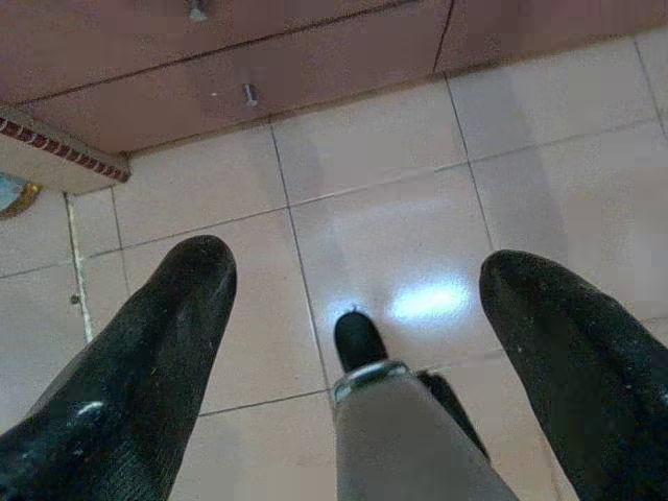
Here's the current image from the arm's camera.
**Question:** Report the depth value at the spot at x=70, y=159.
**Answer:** 57.0 centimeters

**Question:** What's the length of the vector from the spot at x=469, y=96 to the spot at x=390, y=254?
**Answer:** 27.8 centimeters

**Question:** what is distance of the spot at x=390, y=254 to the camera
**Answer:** 65.8 centimeters

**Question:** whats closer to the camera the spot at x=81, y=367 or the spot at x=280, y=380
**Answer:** The spot at x=81, y=367

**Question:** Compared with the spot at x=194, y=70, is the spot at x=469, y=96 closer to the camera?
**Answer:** No

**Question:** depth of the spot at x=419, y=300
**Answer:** 64.7 centimeters

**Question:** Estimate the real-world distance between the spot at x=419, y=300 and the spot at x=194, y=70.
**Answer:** 43.7 centimeters

